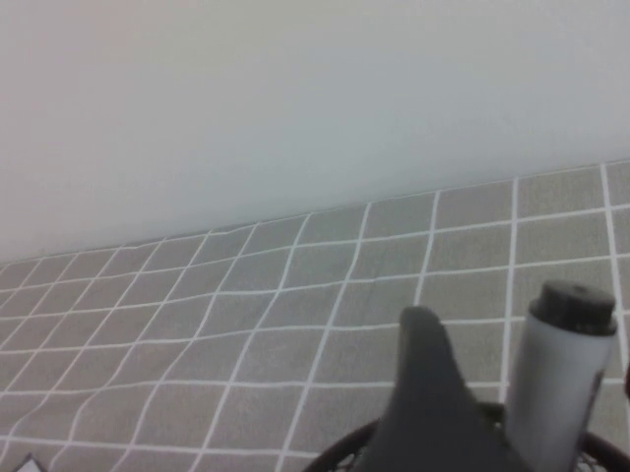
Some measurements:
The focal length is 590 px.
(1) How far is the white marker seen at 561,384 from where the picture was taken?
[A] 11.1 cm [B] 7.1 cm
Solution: A
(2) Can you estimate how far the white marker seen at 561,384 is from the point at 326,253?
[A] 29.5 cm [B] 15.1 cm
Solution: A
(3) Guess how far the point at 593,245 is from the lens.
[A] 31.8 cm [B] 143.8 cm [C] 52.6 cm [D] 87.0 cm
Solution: A
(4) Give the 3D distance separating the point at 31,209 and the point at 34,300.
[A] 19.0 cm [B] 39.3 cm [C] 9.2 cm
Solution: C
